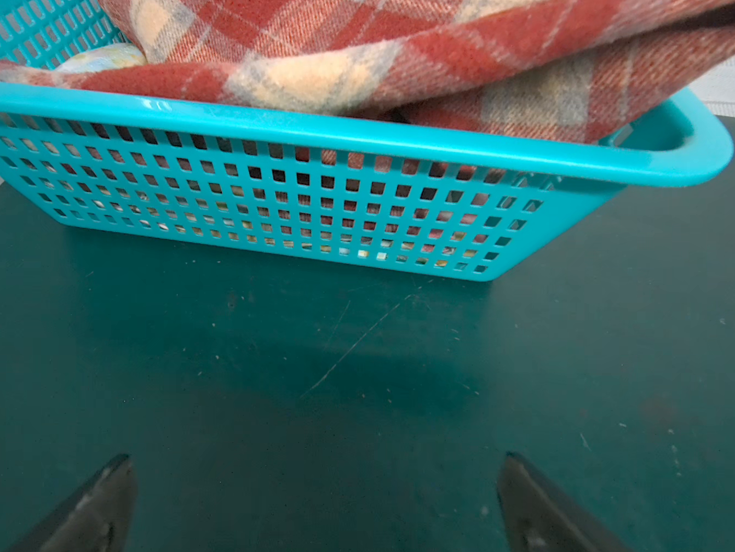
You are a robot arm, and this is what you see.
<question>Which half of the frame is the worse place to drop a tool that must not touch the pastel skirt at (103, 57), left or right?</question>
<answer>Left</answer>
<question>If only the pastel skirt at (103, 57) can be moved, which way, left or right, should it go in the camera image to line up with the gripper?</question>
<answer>Right</answer>
